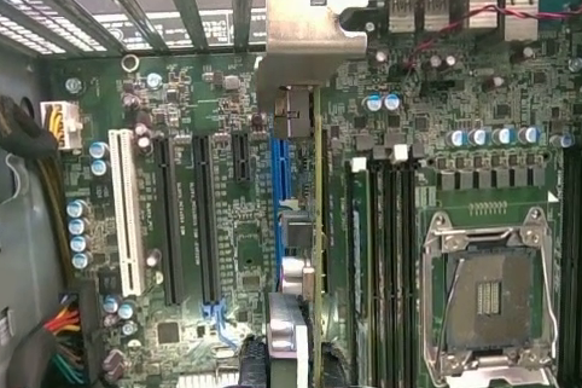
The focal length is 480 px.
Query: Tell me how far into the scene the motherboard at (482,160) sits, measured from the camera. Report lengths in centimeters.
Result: 26.1 centimeters
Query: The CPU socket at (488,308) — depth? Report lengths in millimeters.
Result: 272 millimeters
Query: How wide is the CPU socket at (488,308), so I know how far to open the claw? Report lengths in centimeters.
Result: 7.6 centimeters
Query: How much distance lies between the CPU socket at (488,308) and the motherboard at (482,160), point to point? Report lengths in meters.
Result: 0.085 meters
